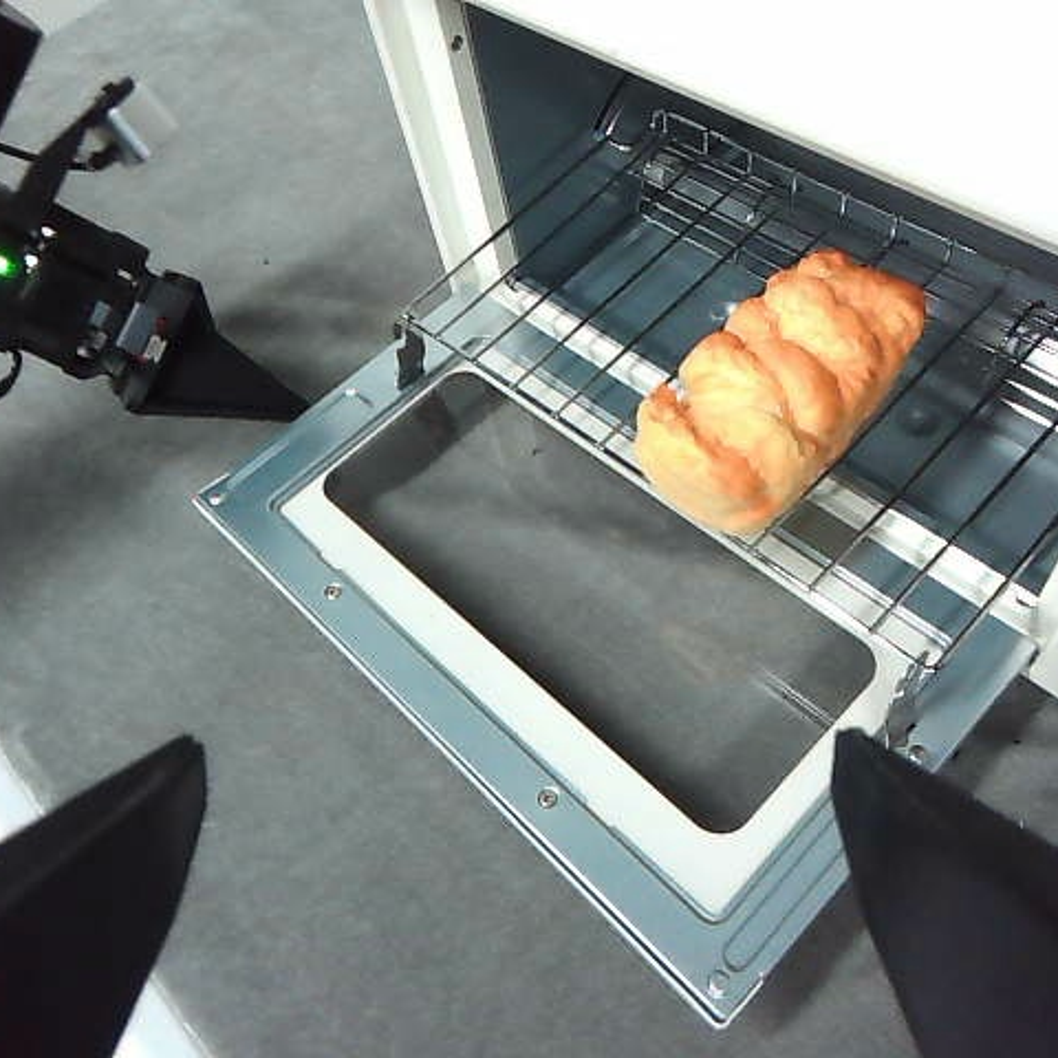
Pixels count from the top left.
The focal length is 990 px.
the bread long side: 10.8 centimeters
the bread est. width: 5.6 centimeters
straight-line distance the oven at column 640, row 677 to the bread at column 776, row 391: 13.6 centimeters
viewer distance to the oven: 39.7 centimeters
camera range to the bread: 31.5 centimeters
